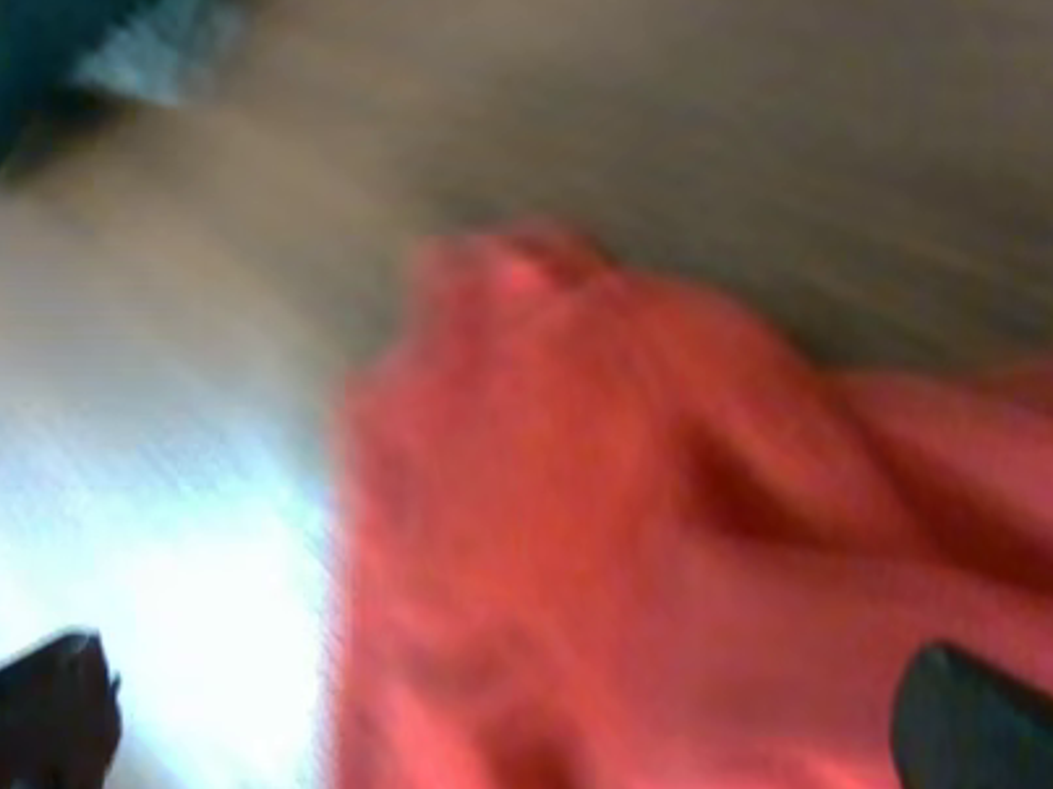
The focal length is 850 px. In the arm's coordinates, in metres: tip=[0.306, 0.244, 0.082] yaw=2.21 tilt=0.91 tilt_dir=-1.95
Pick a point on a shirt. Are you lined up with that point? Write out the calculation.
Shirt: at (725, 502)
Where the gripper would land if it went straight down: (716, 665)
Offset right in the image ≈ 0.000 m
Offset up in the image ≈ 0.029 m
Image right, in the arm's axes = (cos(yaw), sin(yaw)) = (cos(2.21), sin(2.21)) = (-0.597, 0.803)
Image up, in the arm's axes = (-sin(yaw), cos(yaw)) = (-0.803, -0.597)
Move = offset right * image right + offset up * image up = 0.000 * (-0.597, 0.803) + 0.029 * (-0.803, -0.597) = (-0.023, -0.017) m
Target = tip + move = (0.306, 0.244) + (-0.023, -0.017) = (0.283, 0.227) m
Length of the move = sqrt((-0.023)^2 + (-0.017)^2) = 0.029 m
Lined up (within 0.02 m)? 0.029 >= 0.02, so no
